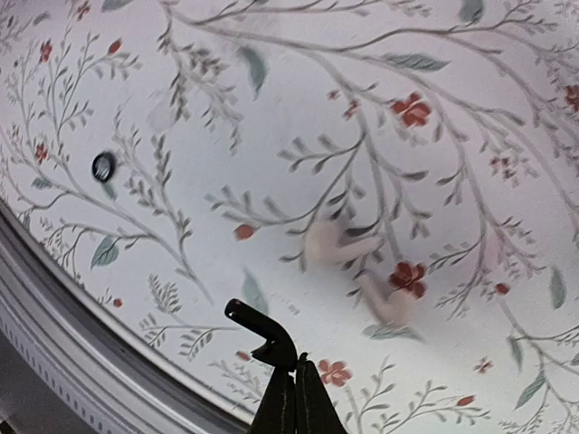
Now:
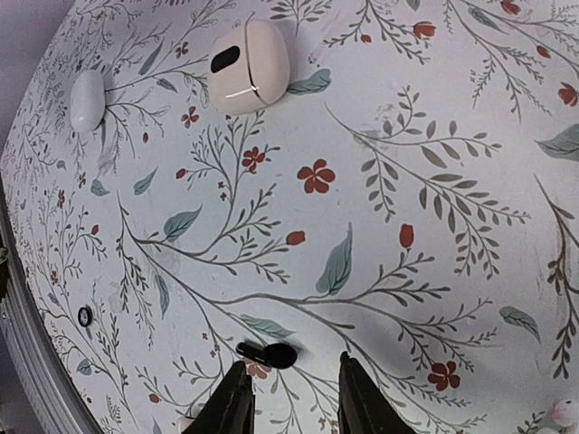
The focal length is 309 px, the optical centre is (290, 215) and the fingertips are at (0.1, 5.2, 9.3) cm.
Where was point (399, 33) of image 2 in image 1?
out of view
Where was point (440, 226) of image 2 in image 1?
out of view
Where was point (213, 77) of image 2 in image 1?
out of view
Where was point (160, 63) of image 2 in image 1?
out of view
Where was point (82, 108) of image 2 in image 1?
out of view
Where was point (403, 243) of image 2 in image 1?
out of view
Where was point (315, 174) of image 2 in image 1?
out of view
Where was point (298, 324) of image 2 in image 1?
[450, 53]
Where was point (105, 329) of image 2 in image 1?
[142, 167]
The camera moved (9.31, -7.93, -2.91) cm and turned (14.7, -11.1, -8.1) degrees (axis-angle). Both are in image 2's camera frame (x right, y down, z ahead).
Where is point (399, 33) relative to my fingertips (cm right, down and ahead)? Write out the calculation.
Same point in image 1: out of view, so can't triangulate
Depth ~ 13.0 cm
Right of the camera ~ 5.4 cm
Down from the camera ~ -9.1 cm
From the fingertips = (right, down, depth) - fingertips = (5.4, -9.1, 13.0) - (0.1, 5.2, 9.3) = (5.3, -14.3, 3.7) cm
Would closing now pinch that exact spot? no
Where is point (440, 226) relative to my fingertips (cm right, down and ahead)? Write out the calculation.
Same point in image 1: out of view, so can't triangulate
Depth ~ 11.5 cm
Right of the camera ~ 6.0 cm
Down from the camera ~ 0.5 cm
From the fingertips = (right, down, depth) - fingertips = (6.0, 0.5, 11.5) - (0.1, 5.2, 9.3) = (5.9, -4.7, 2.2) cm
Would closing now pinch that exact spot? no
